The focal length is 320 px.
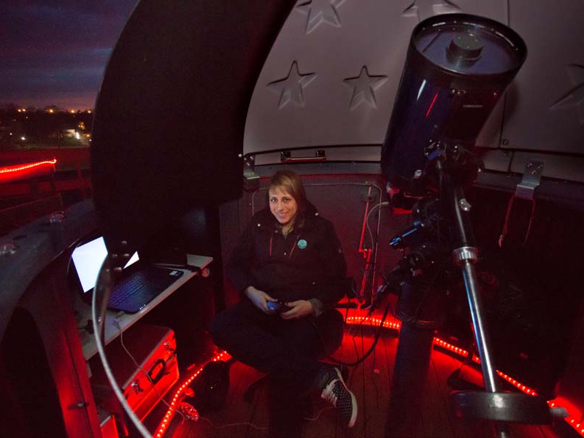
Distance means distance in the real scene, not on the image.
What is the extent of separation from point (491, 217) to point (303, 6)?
2.00 metres

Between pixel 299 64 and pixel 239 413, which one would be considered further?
pixel 299 64

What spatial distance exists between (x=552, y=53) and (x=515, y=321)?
1641 millimetres

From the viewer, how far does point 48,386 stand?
0.96 meters

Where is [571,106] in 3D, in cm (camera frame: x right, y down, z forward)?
(174, -70, 198)

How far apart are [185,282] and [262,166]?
1.28 m

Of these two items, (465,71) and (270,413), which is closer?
(465,71)

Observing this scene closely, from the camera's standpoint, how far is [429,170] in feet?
3.34

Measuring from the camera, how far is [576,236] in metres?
1.84

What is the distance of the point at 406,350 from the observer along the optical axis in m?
1.25

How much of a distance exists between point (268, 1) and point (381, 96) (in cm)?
210

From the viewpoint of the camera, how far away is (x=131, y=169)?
575mm

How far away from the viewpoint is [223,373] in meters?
2.01

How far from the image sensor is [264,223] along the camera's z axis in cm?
206

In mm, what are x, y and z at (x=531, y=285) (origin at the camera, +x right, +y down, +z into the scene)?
(1411, 394, 1872)

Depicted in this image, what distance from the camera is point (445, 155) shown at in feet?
3.13

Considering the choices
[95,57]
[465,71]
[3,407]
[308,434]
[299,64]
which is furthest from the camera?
[95,57]

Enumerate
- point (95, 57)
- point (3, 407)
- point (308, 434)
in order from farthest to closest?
point (95, 57)
point (308, 434)
point (3, 407)

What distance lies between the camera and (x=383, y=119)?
8.68 ft

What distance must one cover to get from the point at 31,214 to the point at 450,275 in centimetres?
652

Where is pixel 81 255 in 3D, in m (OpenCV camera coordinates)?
(-1.03, 0.18, 1.58)

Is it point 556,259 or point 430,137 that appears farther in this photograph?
point 556,259

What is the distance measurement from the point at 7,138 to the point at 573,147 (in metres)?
10.5
